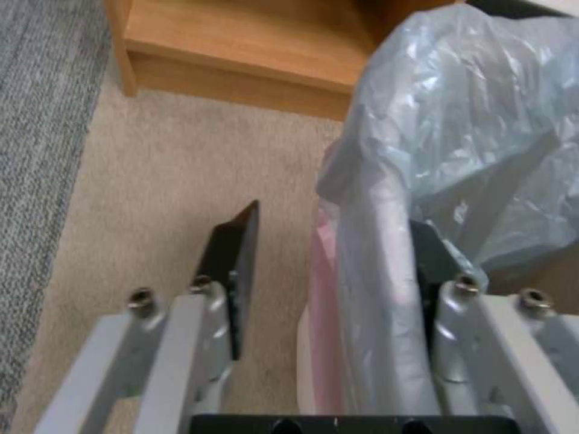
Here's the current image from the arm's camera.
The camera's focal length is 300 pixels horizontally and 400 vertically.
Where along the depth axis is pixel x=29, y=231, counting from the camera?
30.3 centimeters

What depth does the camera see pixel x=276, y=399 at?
31.0 centimeters

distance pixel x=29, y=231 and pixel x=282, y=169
28.6 centimeters

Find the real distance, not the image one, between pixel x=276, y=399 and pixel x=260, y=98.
29.6 centimeters

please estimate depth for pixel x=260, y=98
42.3 centimeters

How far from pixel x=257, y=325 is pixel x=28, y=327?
21.7 centimeters

